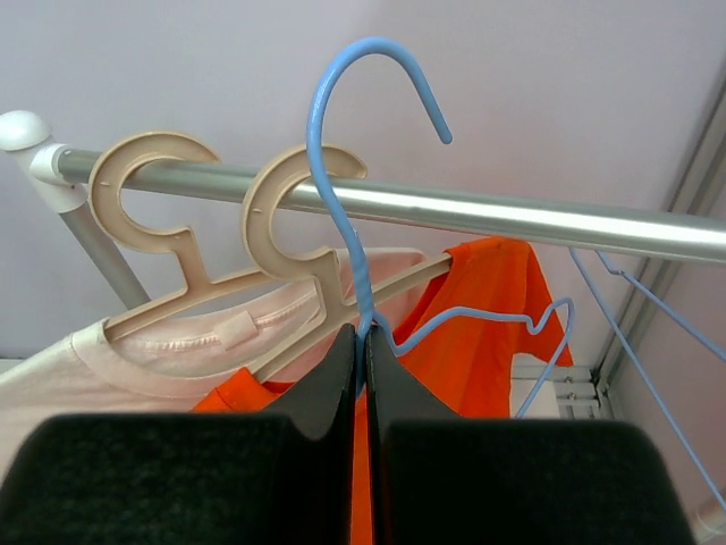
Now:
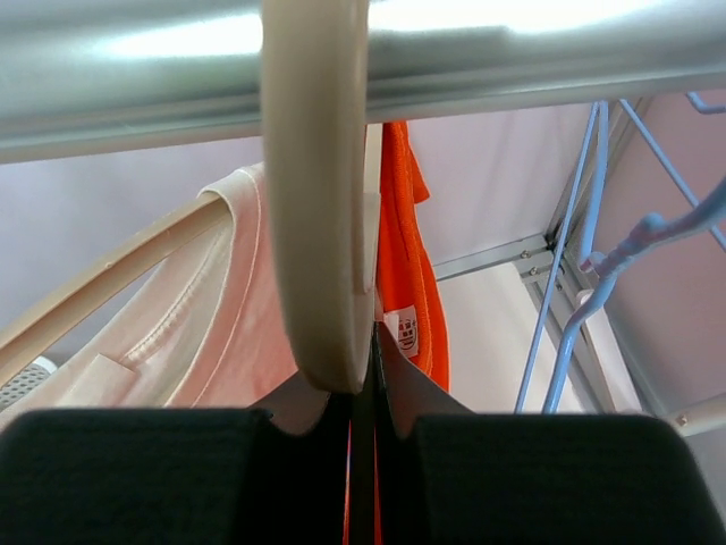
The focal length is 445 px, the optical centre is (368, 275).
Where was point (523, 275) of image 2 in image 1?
[559, 397]
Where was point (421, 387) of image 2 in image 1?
on the gripper
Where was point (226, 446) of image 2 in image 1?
on the gripper
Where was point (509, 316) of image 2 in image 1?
hidden
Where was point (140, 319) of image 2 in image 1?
[271, 302]
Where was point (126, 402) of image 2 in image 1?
[249, 342]
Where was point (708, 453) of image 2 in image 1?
out of view
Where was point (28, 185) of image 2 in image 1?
[228, 222]
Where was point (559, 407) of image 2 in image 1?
hidden
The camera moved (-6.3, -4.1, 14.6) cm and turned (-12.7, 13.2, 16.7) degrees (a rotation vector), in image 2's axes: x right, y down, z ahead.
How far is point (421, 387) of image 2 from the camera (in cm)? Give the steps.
Match in image 1: it moves with the camera, so can't triangulate
Depth by eye ≈ 9.0 cm
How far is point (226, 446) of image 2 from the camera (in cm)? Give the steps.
Match in image 1: it moves with the camera, so can't triangulate
Depth by eye ≈ 3.3 cm
